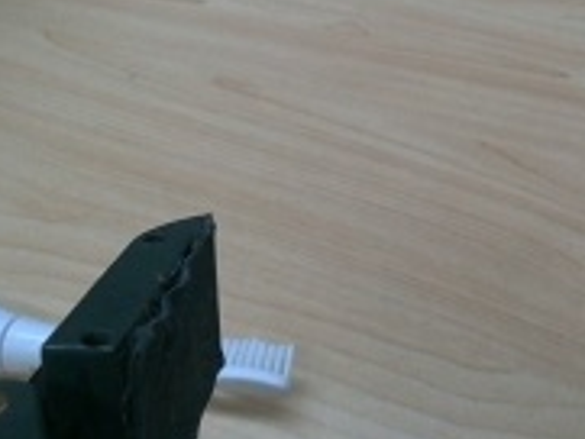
the camera and the spot at pixel (53,108) more than 0.2 meters apart? (Y/N)
Y
I'm trying to figure out if the spot at pixel (567,159) or the spot at pixel (515,427) is closer to the camera. Which? Tell me briefly.
The spot at pixel (515,427), by the look of it.
Need depth of the spot at pixel (101,98) from the camera. Measure in metres. Tell me briefly.
0.304 meters from the camera.
Compute the depth of the spot at pixel (169,166) in camera coordinates. Measure in metres. Tell me briefly.
0.274 meters.
What's the spatial distance between the spot at pixel (567,159) and the spot at pixel (512,324) (metres)? Tell me briefly.
Roughly 0.084 meters in a straight line.
What distance is there between the spot at pixel (169,166) and the spot at pixel (53,108) (metres)? Tell me briefly.
0.064 meters
Guess how far the spot at pixel (512,324) is from the lens. Measure in metres. Tell me briefly.
The camera is 0.218 meters from the spot at pixel (512,324).
Estimate depth: the spot at pixel (405,288). Measure in metres. Tell me briefly.
Approximately 0.230 meters.
